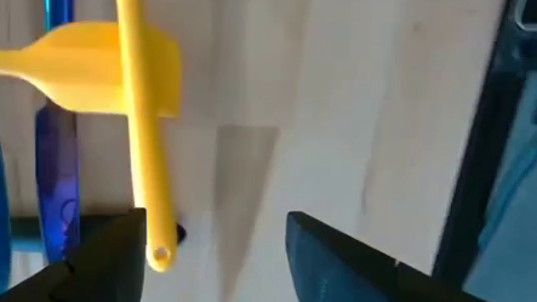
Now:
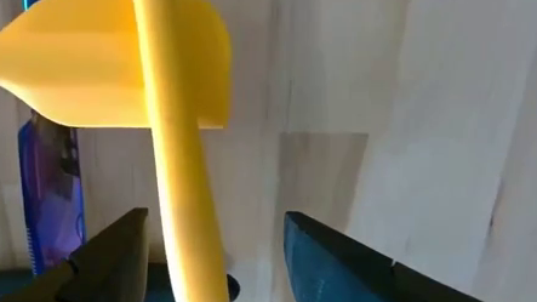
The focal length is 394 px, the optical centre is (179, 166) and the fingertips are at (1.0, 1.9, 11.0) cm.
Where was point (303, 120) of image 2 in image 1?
[232, 115]
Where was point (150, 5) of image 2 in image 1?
[131, 35]
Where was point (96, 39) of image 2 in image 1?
[96, 54]
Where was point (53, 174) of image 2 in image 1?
[59, 146]
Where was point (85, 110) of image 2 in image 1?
[86, 101]
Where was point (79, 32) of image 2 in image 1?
[85, 49]
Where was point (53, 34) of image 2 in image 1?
[68, 50]
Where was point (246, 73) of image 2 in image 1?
[194, 80]
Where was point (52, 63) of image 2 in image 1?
[66, 69]
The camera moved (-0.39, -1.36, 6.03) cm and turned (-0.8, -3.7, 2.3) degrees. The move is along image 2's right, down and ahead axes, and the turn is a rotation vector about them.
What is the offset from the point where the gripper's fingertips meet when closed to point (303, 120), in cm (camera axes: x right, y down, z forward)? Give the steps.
Same point in image 1: (232, 115)
Lens distortion: small
Without the rotation = (232, 115) rotated by (0.8, 3.7, -2.3) degrees = (256, 106)
Parallax in x = 256 − 303 = -47 px
Pixels from centre = 256 − 179 = 77 px
Depth = (focal length × move right − pixels from centre × move ahead) / parallax = (394 × (-0.39) − 77 × 6.03) / (-47) = (-153.66 − 464.31) / (-47) = -617.97 / (-47) = 13.1 cm
Right of the camera = (x − centre x) × depth / focal length = (303 − 179) × 13.1 / 394 = 4.1 cm
Down from the camera = (y − centre y) × depth / focal length = (120 − 166) × 13.1 / 394 = -1.5 cm
From the fingertips = (right, down, depth) − fingertips = (4.1, -1.5, 13.1) − (1.0, 1.9, 11.0) = (3.1, -3.4, 2.1) cm
If I closed now, would that point be between the fingertips? no
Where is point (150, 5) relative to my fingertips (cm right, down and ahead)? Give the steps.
Same point in image 1: (131, 35)
Lens distortion: small
Without the rotation = (131, 35) rotated by (0.8, 3.7, -2.3) degrees = (151, 31)
Parallax in y = 31 − 5 = 26 px
Pixels from centre = 31 − 166 = -135 px
Depth = (focal length × move down − pixels from centre × move ahead) / parallax = (394 × (-1.36) − (-135) × 6.03) / 26 = (-535.84 − (-814.05)) / 26 = 278.21 / 26 = 10.7 cm
Right of the camera = (x − centre x) × depth / focal length = (150 − 179) × 10.7 / 394 = -0.8 cm
Down from the camera = (y − centre y) × depth / focal length = (5 − 166) × 10.7 / 394 = -4.4 cm
From the fingertips = (right, down, depth) − fingertips = (-0.8, -4.4, 10.7) − (1.0, 1.9, 11.0) = (-1.8, -6.3, -0.3) cm
If I closed now, would that point be between the fingertips? no
